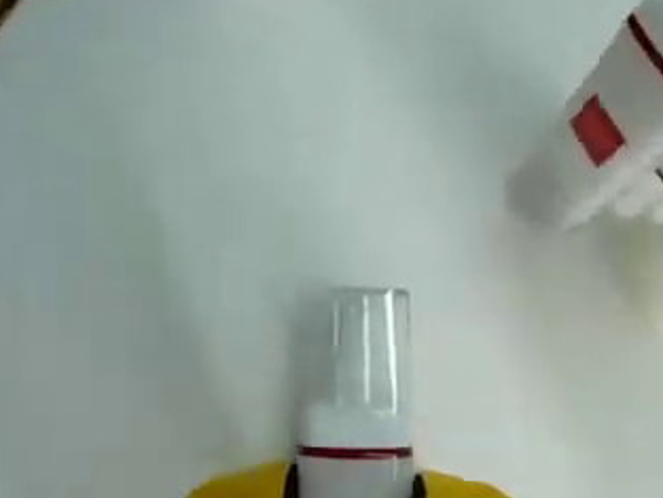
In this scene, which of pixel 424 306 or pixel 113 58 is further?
pixel 113 58

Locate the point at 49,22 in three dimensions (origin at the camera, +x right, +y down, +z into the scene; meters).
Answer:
(-0.152, -0.122, 0.183)

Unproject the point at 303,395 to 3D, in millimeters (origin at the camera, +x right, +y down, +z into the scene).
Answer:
(-8, 43, 128)

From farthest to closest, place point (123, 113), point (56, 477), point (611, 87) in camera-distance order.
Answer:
point (123, 113) → point (56, 477) → point (611, 87)

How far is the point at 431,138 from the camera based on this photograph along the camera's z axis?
0.506ft

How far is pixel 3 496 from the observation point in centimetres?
11.4

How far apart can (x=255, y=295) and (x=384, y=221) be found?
0.05 metres

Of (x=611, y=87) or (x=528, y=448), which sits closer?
(x=611, y=87)

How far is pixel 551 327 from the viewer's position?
13.3 cm

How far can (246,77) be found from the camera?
6.44 inches

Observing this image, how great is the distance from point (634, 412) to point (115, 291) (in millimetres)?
183

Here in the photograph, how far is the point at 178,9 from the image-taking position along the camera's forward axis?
178 mm

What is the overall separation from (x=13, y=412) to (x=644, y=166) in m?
0.21

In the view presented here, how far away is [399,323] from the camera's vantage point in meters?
0.10

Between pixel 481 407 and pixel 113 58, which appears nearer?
pixel 481 407

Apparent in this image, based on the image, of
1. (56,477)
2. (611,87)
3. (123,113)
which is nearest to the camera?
(611,87)

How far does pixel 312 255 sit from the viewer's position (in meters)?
0.14

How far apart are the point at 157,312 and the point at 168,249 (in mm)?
21

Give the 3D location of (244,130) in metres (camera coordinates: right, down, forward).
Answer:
(-0.031, -0.043, 0.156)

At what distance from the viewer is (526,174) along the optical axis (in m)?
0.14

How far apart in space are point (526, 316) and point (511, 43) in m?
0.12

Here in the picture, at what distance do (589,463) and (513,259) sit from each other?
75mm

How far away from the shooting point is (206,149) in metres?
0.15
